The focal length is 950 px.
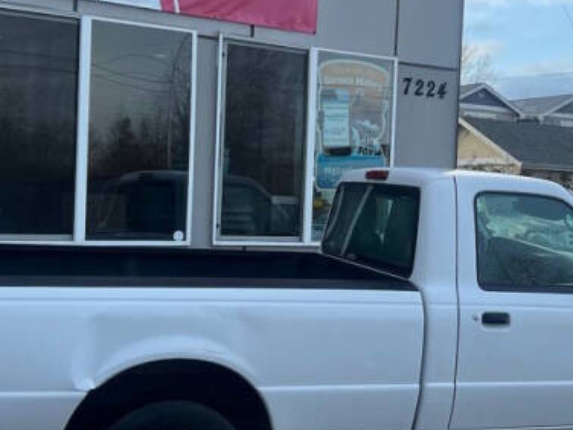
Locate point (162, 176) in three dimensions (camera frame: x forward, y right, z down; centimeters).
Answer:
(859, -110, -35)

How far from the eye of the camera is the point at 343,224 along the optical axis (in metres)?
6.18

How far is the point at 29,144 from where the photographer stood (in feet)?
26.2

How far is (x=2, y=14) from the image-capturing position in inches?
309

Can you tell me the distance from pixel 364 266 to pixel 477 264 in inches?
32.0

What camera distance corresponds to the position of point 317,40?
30.7ft

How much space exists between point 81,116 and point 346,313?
4102 mm

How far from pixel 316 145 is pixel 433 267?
4.42 m

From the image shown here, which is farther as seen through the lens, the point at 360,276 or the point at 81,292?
the point at 360,276

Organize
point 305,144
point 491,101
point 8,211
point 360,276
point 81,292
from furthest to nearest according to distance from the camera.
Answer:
1. point 491,101
2. point 305,144
3. point 8,211
4. point 360,276
5. point 81,292

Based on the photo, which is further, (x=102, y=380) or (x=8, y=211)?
(x=8, y=211)

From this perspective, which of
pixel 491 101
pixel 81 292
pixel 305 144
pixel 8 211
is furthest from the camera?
pixel 491 101

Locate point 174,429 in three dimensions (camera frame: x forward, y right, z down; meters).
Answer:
(4.61, -0.53, 1.02)

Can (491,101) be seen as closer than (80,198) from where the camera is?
No

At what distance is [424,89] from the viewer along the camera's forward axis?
32.5 feet

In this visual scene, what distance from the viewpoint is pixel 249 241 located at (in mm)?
9012

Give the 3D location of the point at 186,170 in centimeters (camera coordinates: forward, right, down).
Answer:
(867, -89, -41)

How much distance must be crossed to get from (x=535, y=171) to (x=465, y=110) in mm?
10282

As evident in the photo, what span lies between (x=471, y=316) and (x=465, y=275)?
23 cm

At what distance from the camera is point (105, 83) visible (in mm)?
8287

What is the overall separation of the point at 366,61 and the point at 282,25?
1.01m

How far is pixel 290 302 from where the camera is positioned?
15.4 feet

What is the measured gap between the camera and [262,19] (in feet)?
29.6
